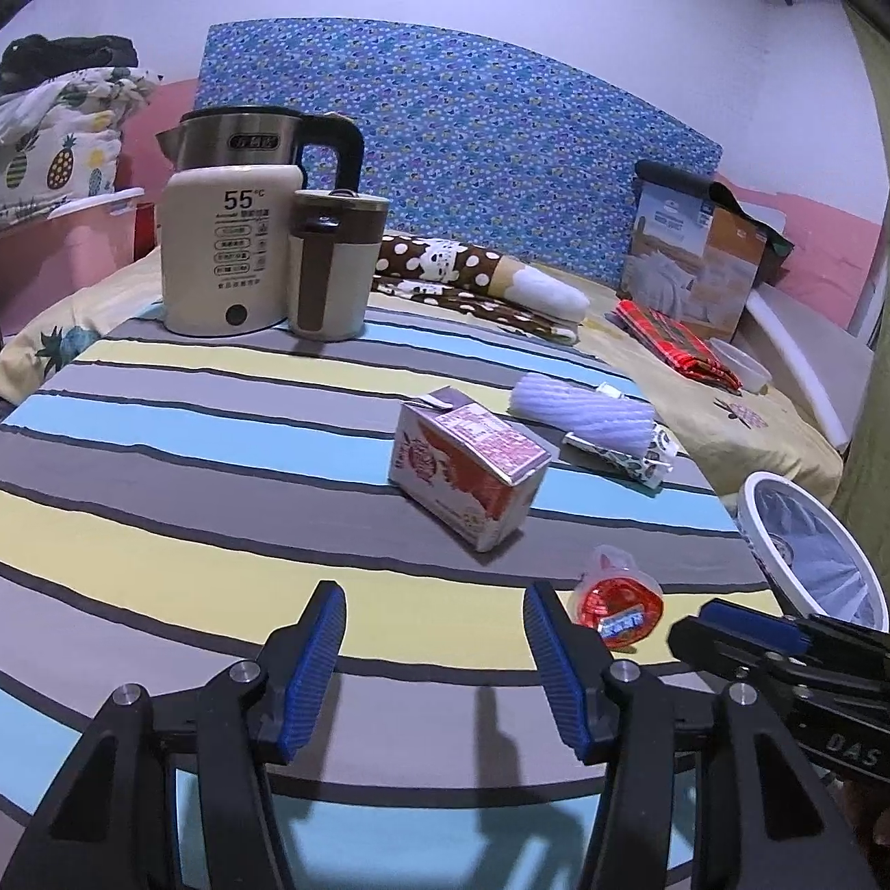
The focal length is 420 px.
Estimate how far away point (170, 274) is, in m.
0.295
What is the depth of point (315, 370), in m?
0.318
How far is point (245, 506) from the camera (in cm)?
19.7
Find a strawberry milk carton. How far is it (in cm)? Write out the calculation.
Location: (462, 461)
Edge pixels: (433, 513), (491, 413)
Size in pixels = sqrt((491 - 433)^2 + (513 - 413)^2) = 116 px
Physical size ≈ 5.7 cm
Depth = focal length * physical size / size in pixels = 420 * 5.7 / 116 = 20.6 cm
